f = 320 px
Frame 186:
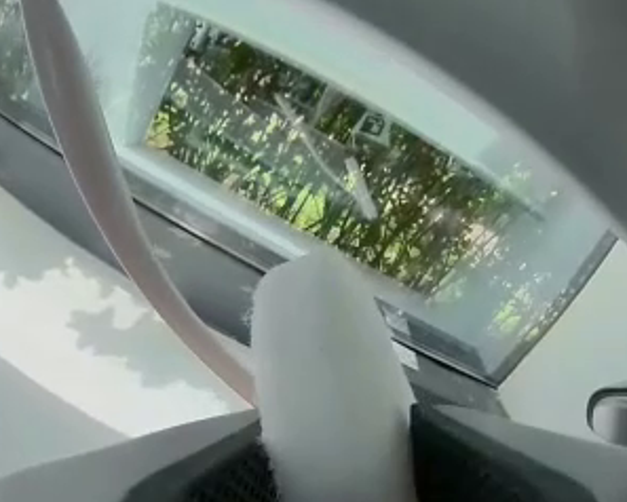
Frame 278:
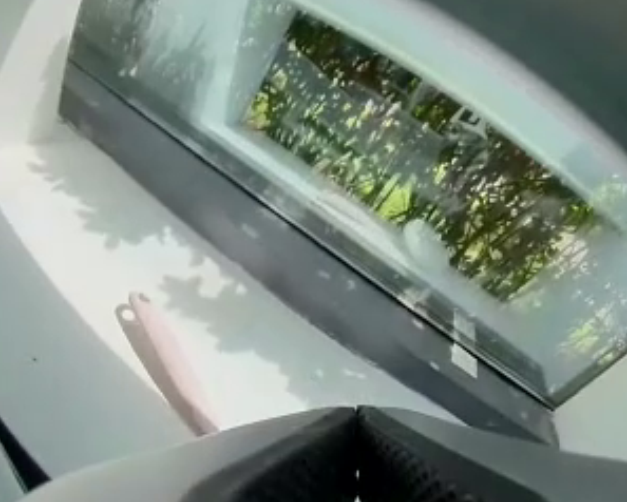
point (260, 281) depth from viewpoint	0.396 m
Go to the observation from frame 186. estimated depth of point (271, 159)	0.629 m
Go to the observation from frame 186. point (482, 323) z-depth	0.487 m
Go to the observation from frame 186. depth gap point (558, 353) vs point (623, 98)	0.220 m
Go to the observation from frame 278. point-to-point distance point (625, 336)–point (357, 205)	0.548 m
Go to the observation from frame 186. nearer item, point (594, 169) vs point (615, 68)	point (615, 68)
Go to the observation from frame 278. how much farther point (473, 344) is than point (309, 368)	0.084 m
